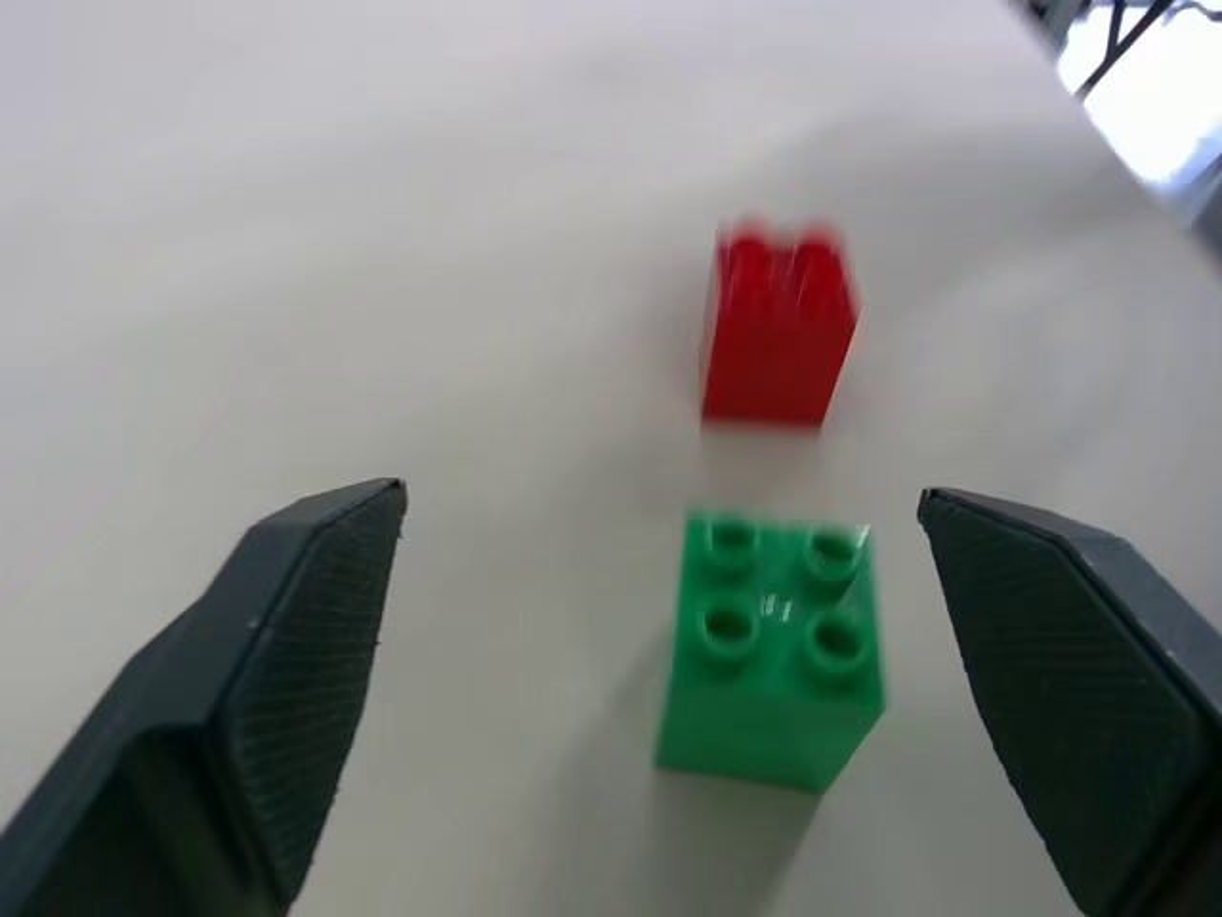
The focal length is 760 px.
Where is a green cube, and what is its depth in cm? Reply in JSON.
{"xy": [776, 650], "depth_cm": 11.2}
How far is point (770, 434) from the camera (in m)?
0.191
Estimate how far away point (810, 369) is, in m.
0.178
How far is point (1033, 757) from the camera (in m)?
0.075
